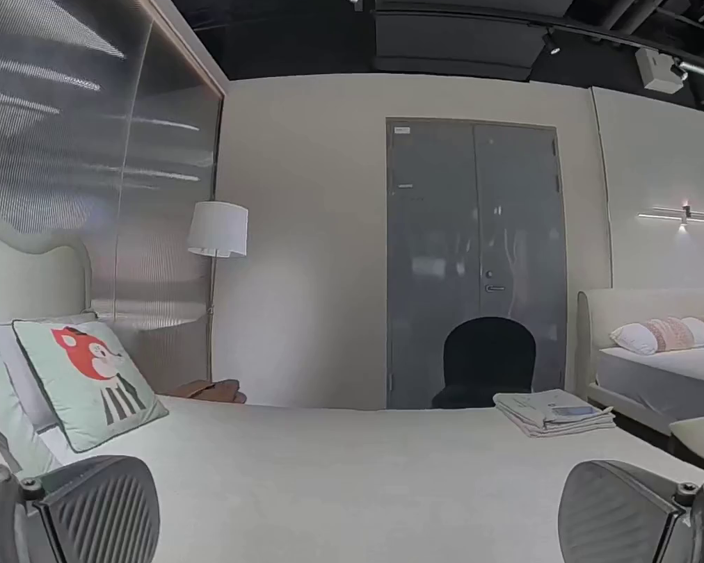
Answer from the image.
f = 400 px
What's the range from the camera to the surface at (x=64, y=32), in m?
1.20 m
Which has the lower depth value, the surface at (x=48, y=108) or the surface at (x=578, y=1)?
The surface at (x=48, y=108)
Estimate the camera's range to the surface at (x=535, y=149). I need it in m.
2.95 m
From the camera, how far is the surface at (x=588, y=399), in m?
2.62 m
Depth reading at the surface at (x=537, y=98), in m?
2.96 m
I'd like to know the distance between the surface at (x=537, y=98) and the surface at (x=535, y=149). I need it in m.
0.51 m
